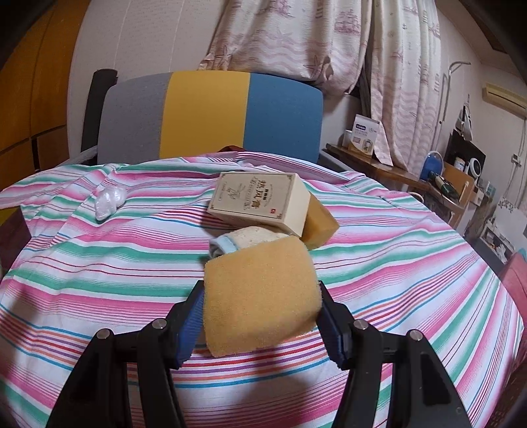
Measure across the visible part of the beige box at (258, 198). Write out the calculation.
Physical size ≈ 10.5 cm
Edge pixels: (214, 191), (307, 206)
Apparent size = sqrt((307 - 214)^2 + (206 - 191)^2) = 94 px
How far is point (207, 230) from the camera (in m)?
0.236
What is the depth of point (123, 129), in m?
0.708
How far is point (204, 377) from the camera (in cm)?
10.1
